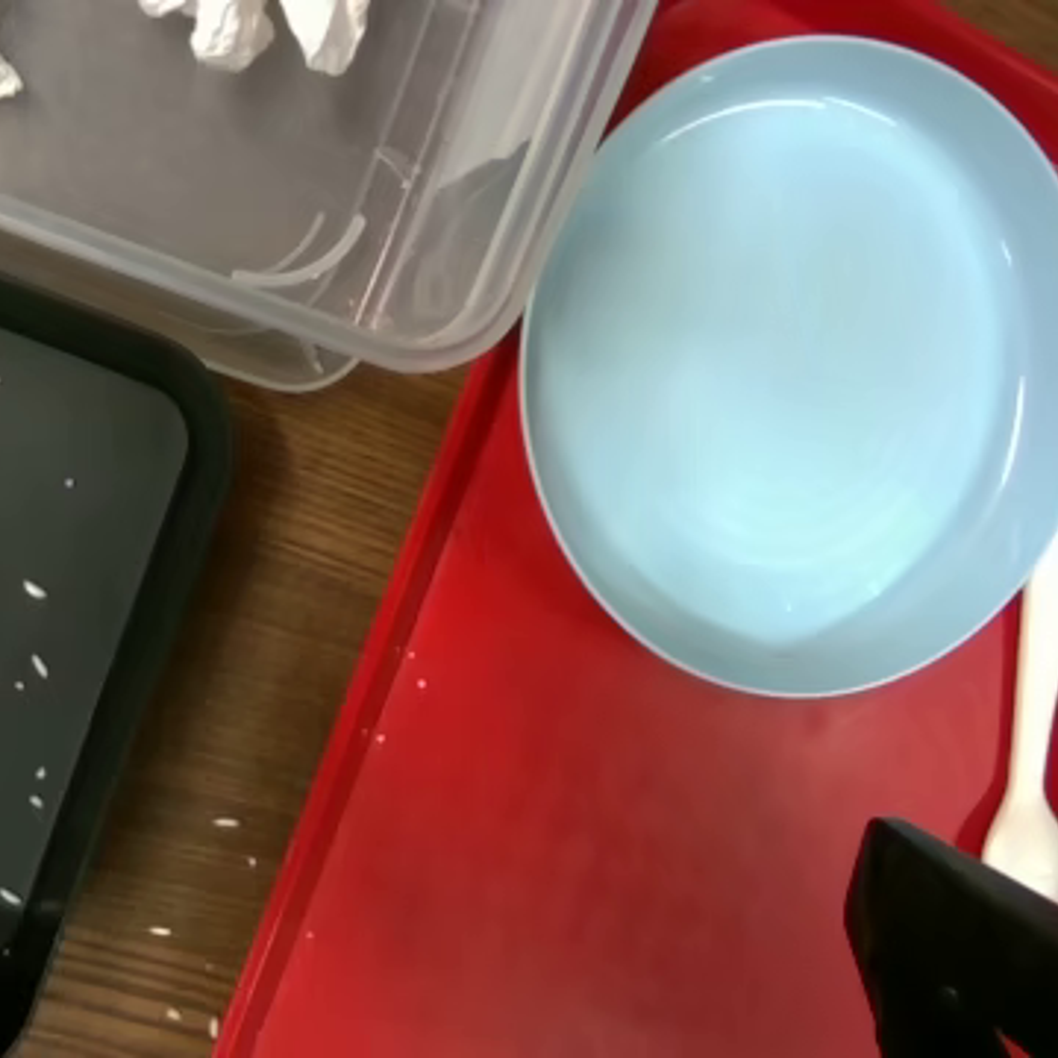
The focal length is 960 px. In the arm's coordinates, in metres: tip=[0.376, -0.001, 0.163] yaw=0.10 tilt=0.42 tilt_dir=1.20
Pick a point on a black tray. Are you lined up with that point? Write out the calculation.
Black tray: at (104, 409)
Going straight down, the gripper lands at: (268, 601)
Offset right in the image ≈ -0.043 m
Offset up in the image ≈ 0.052 m
Image right, in the arm's axes = (cos(yaw), sin(yaw)) = (cos(0.10), sin(0.10)) = (0.995, 0.100)
Image up, in the arm's axes = (-sin(yaw), cos(yaw)) = (-0.100, 0.995)
Move = offset right * image right + offset up * image up = -0.043 * (0.995, 0.100) + 0.052 * (-0.100, 0.995) = (-0.048, 0.047) m
Target = tip + move = (0.376, -0.001) + (-0.048, 0.047) = (0.328, 0.046) m
Length of the move = sqrt((-0.048)^2 + 0.047^2) = 0.067 m
Lined up (within 0.02 m)? 0.067 >= 0.02, so no
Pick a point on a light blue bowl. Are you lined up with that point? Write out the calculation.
Light blue bowl: at (815, 318)
Going straight down, the gripper lands at: (268, 601)
Offset right in the image ≈ 0.162 m
Offset up in the image ≈ 0.082 m
Image right, in the arm's axes = (cos(yaw), sin(yaw)) = (cos(0.10), sin(0.10)) = (0.995, 0.100)
Image up, in the arm's axes = (-sin(yaw), cos(yaw)) = (-0.100, 0.995)
Move = offset right * image right + offset up * image up = 0.162 * (0.995, 0.100) + 0.082 * (-0.100, 0.995) = (0.153, 0.098) m
Target = tip + move = (0.376, -0.001) + (0.153, 0.098) = (0.529, 0.097) m
Length of the move = sqrt(0.153^2 + 0.098^2) = 0.182 m
Lined up (within 0.02 m)? 0.182 >= 0.02, so no
